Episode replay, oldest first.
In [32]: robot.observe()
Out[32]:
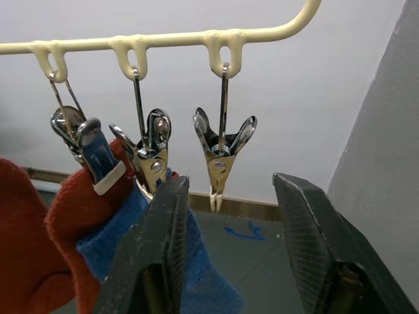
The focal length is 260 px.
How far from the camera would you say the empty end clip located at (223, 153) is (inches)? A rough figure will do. 6
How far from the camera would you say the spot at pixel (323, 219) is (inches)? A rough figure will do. 3
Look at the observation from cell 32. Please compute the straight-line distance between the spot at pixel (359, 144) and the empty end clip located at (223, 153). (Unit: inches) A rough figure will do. 30
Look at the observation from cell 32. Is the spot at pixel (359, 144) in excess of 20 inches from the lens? yes
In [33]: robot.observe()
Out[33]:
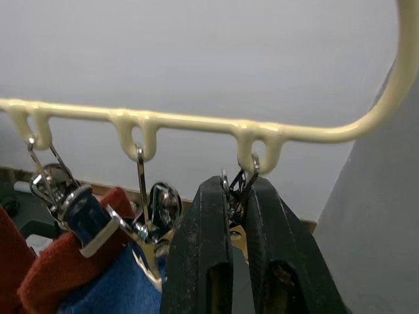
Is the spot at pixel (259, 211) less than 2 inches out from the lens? no
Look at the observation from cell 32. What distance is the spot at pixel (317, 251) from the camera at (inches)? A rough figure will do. 3
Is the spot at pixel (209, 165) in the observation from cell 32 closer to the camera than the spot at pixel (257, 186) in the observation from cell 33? no
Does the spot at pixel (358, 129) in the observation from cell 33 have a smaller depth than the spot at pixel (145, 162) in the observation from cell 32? yes
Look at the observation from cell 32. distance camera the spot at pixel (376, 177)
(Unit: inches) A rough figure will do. 27
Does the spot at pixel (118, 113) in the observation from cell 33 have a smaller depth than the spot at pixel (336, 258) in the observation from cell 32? no
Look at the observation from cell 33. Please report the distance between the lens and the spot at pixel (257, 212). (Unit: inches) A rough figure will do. 3
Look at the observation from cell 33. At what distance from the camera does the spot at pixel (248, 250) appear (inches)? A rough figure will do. 3
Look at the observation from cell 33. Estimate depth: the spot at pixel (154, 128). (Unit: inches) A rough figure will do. 4
